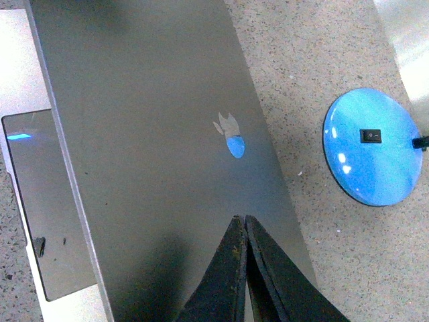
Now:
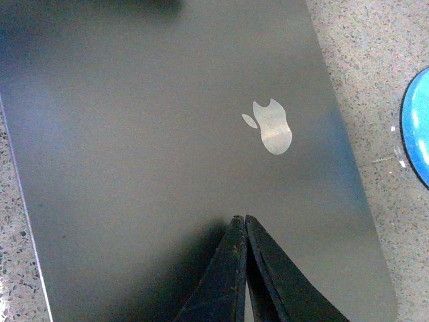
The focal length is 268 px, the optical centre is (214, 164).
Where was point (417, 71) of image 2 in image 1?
[336, 96]
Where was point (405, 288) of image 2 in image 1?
[327, 276]
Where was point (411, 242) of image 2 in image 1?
[333, 238]
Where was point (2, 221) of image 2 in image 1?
out of view
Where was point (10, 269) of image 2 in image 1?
out of view
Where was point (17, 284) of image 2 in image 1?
out of view
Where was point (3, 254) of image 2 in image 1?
out of view
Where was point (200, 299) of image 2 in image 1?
on the gripper
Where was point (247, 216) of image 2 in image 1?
on the gripper
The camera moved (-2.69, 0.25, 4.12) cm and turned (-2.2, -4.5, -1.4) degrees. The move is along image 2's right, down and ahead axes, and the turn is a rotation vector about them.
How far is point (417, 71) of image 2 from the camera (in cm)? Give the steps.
In image 1: (336, 96)
Lens distortion: small
Without the rotation = (336, 96) rotated by (2.2, 4.5, 1.4) degrees = (366, 85)
Parallax in x = 366 - 417 = -51 px
Pixels from centre = 366 - 214 = 152 px
Depth = (focal length * move right - pixels from centre * move ahead) / parallax = (268 * (-2.69) - 152 * 4.12) / (-51) = (-720.92 - 626.24) / (-51) = -1347.16 / (-51) = 26.4 cm
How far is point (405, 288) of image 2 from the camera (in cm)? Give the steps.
In image 1: (327, 276)
Lens distortion: small
Without the rotation = (327, 276) rotated by (2.2, 4.5, 1.4) degrees = (348, 271)
Parallax in x = 348 - 405 = -57 px
Pixels from centre = 348 - 214 = 134 px
Depth = (focal length * move right - pixels from centre * move ahead) / parallax = (268 * (-2.69) - 134 * 4.12) / (-57) = (-720.92 - 552.08) / (-57) = -1273 / (-57) = 22.3 cm
